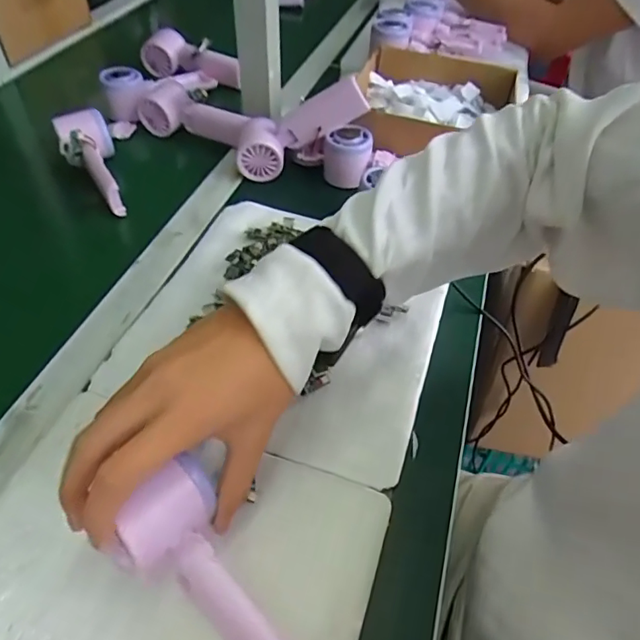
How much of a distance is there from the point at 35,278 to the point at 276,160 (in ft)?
1.54

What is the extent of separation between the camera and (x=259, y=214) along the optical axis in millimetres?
548

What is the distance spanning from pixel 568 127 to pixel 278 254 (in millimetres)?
188

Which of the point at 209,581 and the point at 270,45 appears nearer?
the point at 209,581

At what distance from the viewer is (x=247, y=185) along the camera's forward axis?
61.3 centimetres

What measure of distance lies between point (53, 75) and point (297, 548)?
823 millimetres

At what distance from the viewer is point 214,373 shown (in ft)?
0.89

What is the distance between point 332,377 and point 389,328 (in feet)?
0.24

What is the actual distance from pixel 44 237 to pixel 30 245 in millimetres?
28

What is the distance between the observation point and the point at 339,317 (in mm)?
297

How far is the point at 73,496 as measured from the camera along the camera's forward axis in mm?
260

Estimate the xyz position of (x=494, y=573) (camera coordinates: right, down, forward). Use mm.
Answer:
(124, 180, 366)

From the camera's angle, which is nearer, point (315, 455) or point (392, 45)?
point (315, 455)

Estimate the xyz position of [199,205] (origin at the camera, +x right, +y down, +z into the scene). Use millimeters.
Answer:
(-133, -126, 570)

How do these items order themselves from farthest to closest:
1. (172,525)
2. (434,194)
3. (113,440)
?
(434,194) > (172,525) > (113,440)

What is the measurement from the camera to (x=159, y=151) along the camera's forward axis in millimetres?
686

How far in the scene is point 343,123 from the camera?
59.8 cm

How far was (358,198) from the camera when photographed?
33.7cm

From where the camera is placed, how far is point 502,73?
2.242ft

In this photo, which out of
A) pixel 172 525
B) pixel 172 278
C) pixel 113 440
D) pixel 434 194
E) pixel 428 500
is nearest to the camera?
pixel 113 440

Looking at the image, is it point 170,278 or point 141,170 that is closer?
point 170,278

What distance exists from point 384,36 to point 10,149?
584mm

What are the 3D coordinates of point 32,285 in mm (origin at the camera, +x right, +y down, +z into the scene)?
(-451, -53, 809)
